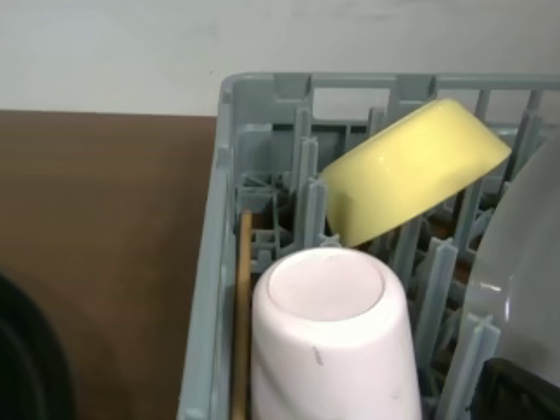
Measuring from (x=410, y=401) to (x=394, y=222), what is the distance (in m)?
0.105

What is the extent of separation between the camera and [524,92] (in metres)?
0.469

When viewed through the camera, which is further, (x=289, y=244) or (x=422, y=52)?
(x=422, y=52)

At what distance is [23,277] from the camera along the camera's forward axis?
0.374m

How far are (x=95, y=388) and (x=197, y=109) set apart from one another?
0.384 metres

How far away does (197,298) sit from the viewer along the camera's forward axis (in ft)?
0.713

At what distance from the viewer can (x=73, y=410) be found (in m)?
0.270

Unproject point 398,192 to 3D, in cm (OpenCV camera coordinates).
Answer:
(6.2, -1.0, 31.1)

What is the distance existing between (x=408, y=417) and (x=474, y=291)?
0.226 feet

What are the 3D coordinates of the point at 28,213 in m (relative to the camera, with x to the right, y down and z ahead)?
(-0.208, 0.003, 0.441)

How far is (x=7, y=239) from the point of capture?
1.344 feet

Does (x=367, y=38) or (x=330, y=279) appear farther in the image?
(x=367, y=38)

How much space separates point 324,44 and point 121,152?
237mm

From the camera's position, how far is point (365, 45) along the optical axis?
1.922ft

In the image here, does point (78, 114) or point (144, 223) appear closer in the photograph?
point (144, 223)

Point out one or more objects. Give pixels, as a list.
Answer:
- thin wooden chopstick (242, 336)

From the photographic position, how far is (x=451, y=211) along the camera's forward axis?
17.33 inches

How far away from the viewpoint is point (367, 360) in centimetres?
20.9
